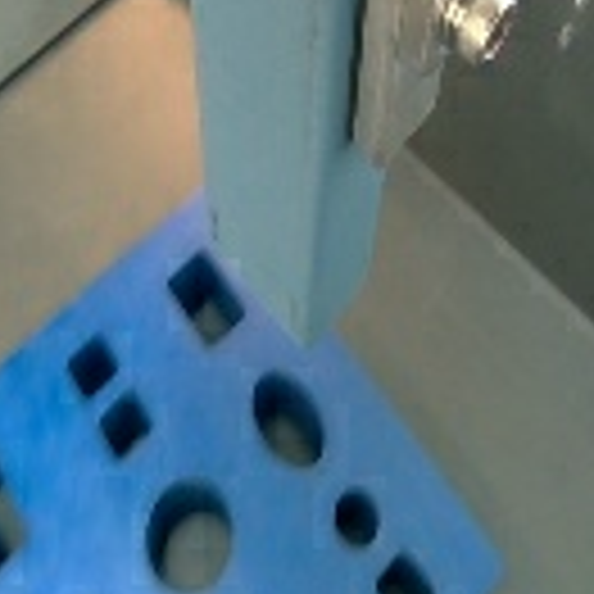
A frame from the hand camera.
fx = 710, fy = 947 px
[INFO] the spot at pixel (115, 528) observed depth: 356 millimeters
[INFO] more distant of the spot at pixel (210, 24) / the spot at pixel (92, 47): The spot at pixel (92, 47)
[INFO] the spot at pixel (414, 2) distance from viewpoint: 104 millimeters
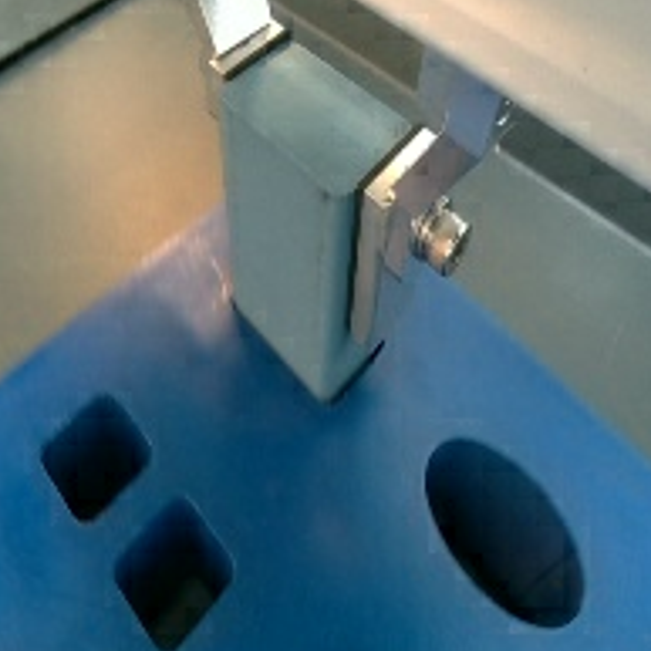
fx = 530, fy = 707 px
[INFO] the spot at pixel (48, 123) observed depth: 269 millimeters
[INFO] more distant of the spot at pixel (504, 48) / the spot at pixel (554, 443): The spot at pixel (554, 443)
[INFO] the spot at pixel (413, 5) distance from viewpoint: 86 millimeters
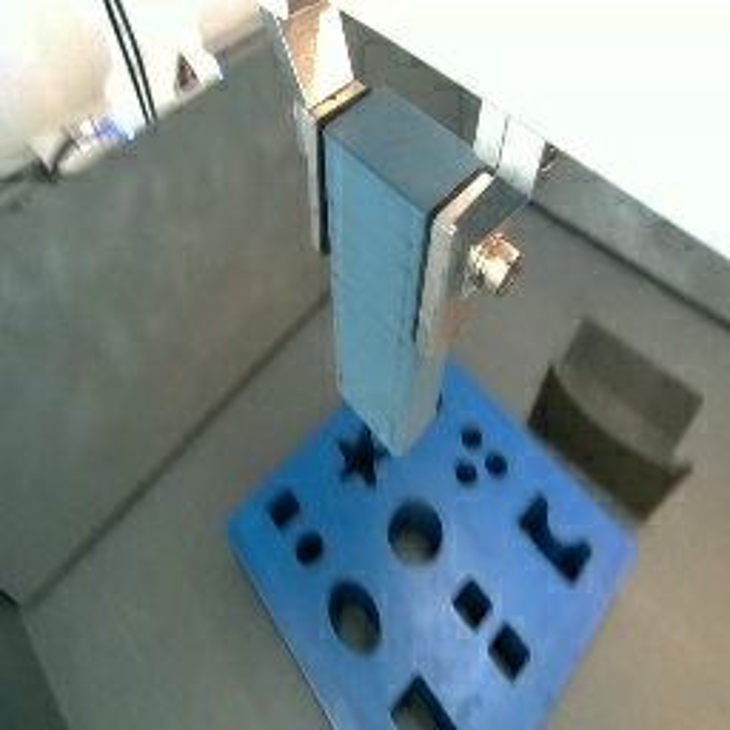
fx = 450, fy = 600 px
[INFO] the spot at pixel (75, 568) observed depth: 388 millimeters
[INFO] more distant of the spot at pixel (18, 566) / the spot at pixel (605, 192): The spot at pixel (605, 192)
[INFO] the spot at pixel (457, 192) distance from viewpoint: 116 millimeters
